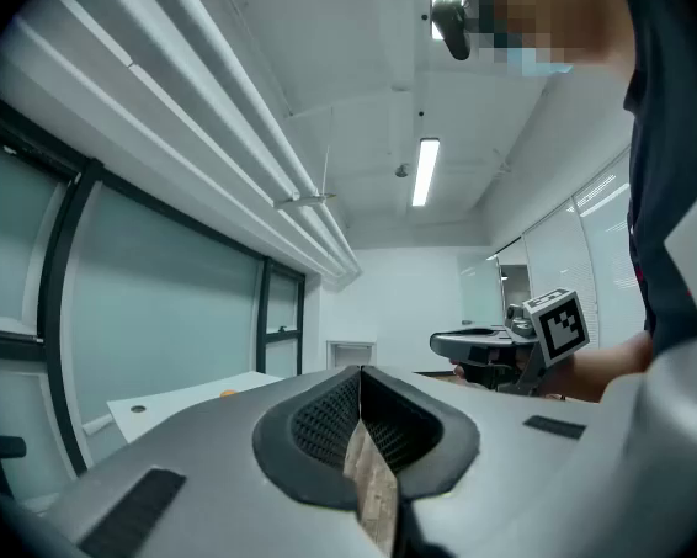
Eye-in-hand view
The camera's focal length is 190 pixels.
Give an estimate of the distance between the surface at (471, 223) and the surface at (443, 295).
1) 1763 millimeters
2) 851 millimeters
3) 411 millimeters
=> 1)
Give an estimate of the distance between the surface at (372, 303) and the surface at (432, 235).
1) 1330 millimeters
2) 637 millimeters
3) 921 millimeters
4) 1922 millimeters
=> 4)
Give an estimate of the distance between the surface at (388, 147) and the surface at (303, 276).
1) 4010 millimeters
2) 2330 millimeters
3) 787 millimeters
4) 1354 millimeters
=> 2)
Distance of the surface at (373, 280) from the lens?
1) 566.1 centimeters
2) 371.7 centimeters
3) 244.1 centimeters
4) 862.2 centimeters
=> 2)
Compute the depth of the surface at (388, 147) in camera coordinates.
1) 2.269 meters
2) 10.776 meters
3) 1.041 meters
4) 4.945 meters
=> 1)
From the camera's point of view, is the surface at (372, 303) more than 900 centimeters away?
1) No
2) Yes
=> 1)
